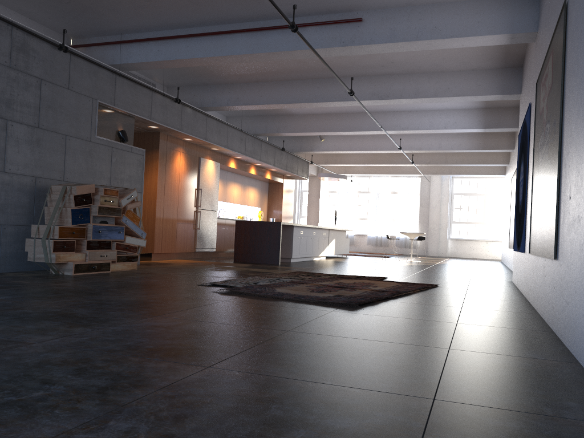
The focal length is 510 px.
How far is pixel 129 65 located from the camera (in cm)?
869

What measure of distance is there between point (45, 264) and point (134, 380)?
5999mm

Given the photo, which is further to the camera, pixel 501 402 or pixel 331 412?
pixel 501 402

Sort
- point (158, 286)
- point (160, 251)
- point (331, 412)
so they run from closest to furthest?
point (331, 412) < point (158, 286) < point (160, 251)

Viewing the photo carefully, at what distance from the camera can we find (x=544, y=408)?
6.97ft

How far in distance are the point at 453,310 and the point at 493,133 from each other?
36.9 ft

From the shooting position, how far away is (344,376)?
2469mm

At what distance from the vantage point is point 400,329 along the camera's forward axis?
12.6 feet

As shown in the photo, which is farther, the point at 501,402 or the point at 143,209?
the point at 143,209

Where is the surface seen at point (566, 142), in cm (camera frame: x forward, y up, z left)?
(385, 66, -193)

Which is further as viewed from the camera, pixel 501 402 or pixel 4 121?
pixel 4 121

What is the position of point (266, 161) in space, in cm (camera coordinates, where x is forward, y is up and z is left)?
(1469, 199, 137)

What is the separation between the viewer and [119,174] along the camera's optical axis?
28.8ft

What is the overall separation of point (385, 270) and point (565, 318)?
301 inches

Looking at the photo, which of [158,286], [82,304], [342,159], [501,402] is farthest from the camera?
[342,159]

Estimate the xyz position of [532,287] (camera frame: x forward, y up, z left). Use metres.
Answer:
(5.81, -0.66, -2.53)

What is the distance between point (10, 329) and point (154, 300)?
166cm

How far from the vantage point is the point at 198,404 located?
1.98 meters

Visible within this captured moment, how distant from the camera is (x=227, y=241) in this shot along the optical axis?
13651 millimetres

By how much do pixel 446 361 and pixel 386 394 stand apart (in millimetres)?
794

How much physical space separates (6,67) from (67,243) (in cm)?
244

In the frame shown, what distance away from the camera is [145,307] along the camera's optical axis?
4322 mm

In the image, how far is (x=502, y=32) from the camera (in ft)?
22.0
